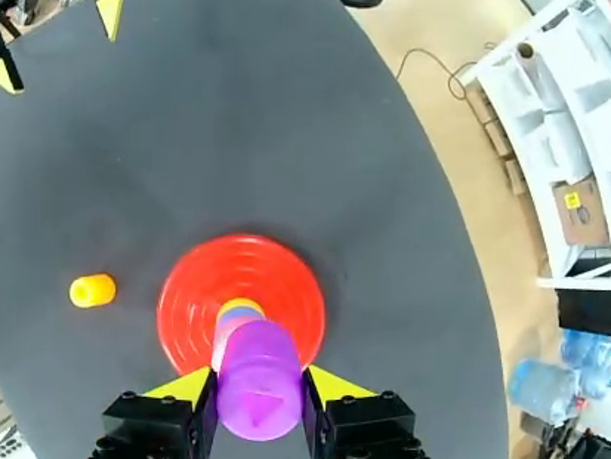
Query: what depth is the purple cylinder at pixel (259, 379) at
[A] 0.15 m [B] 0.05 m [C] 0.08 m [D] 0.03 m
Result: [C]
Query: how far is the spot at pixel (293, 313) from the spot at pixel (440, 105) in real life
[A] 0.33 m [B] 1.31 m [C] 2.63 m [D] 0.65 m
Result: [B]
Query: The spot at pixel (370, 151) and the spot at pixel (440, 105): which is further from the camera?
[A] the spot at pixel (370, 151) [B] the spot at pixel (440, 105)
Result: [B]
Query: What's the 3D distance the purple cylinder at pixel (259, 379) to the spot at pixel (98, 317)?
[A] 0.29 m [B] 0.47 m
Result: [A]
Query: how far past the spot at pixel (98, 317) is the spot at pixel (487, 225), depth-wise
[A] 0.35 m [B] 0.57 m [C] 0.95 m [D] 1.58 m
Result: [C]
Query: How far apart are the spot at pixel (370, 151) and the spot at pixel (51, 132) in real space, point to point?
[A] 0.40 m [B] 0.24 m
Result: [A]
Query: I'd like the distance from the camera to the spot at pixel (358, 33).
[A] 0.21 m [B] 0.38 m [C] 0.69 m
Result: [B]
Query: How far into the scene is the spot at pixel (51, 132), counting from the camera?
[A] 0.15 m [B] 0.08 m [C] 0.04 m [D] 0.29 m
Result: [D]
